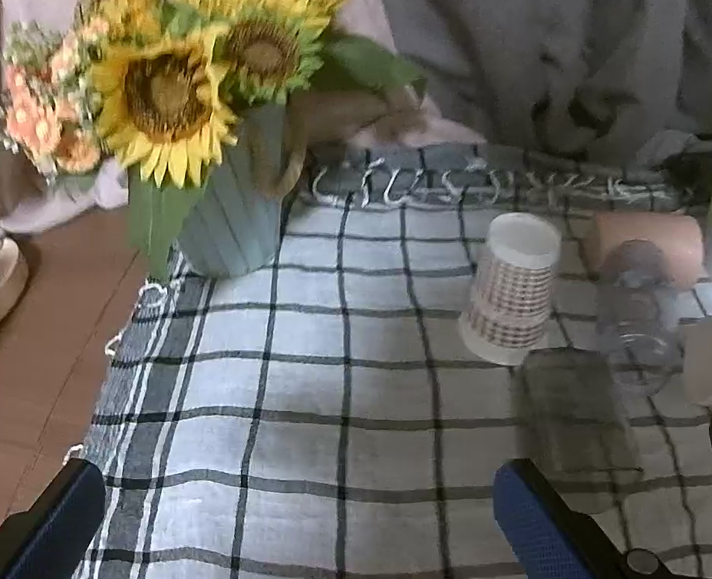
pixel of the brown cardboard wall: No brown cardboard wall in view
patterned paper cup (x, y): x=512, y=292
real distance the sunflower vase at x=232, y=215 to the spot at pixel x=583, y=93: 39.7cm
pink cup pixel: x=654, y=234
